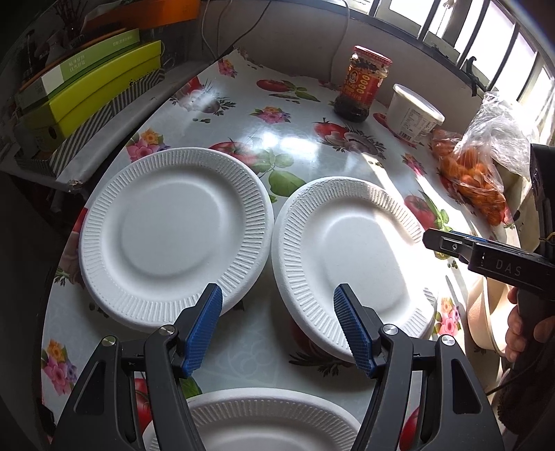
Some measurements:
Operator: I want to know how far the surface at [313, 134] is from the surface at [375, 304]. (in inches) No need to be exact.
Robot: 9
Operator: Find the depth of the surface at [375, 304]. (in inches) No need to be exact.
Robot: 6
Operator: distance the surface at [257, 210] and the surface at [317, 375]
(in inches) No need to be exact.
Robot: 5
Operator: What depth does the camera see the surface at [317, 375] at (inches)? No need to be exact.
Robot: 5
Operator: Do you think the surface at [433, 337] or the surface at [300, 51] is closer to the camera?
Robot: surface at [433, 337]
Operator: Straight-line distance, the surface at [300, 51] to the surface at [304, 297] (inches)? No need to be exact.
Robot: 22
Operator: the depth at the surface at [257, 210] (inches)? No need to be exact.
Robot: 7
